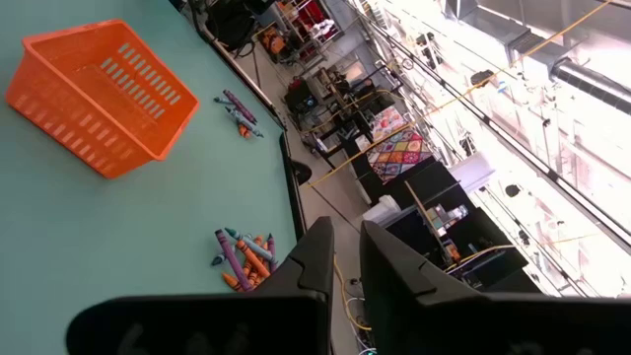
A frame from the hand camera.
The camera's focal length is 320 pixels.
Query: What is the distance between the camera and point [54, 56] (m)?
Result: 0.250 m
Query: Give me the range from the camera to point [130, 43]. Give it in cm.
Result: 34.1 cm
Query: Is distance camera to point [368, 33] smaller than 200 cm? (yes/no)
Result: no
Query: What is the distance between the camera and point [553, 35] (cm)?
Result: 261.2 cm
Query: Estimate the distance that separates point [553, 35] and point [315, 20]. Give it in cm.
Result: 249.8 cm
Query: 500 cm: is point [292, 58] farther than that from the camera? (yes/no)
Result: no
